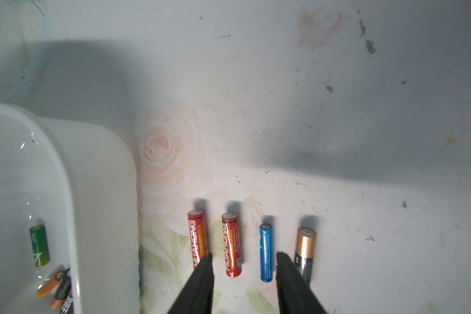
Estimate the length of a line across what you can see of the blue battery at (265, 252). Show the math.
Actual span: about 4.5 cm
Opposite edges: (265, 223), (266, 282)
Span in the image = sqrt((266 - 265)^2 + (282 - 223)^2) = 59 px
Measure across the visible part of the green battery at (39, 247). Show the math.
Actual span: about 4.5 cm
Opposite edges: (36, 225), (43, 266)
Span in the image = sqrt((43 - 36)^2 + (266 - 225)^2) = 42 px
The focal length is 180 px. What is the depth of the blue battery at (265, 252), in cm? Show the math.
Distance from the camera = focal length * actual span / span in the image = 180 * 4.5 / 59 = 13.7 cm
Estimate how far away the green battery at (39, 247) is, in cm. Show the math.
Distance from the camera = focal length * actual span / span in the image = 180 * 4.5 / 42 = 19.3 cm
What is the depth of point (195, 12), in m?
0.138
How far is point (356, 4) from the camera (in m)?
0.116
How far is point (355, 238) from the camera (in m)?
0.138
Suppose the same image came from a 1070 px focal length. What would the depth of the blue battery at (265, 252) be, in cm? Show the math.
Distance from the camera = focal length * actual span / span in the image = 1070 * 4.5 / 59 = 81.6 cm
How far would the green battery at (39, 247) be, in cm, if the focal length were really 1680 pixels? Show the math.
Distance from the camera = focal length * actual span / span in the image = 1680 * 4.5 / 42 = 180.0 cm
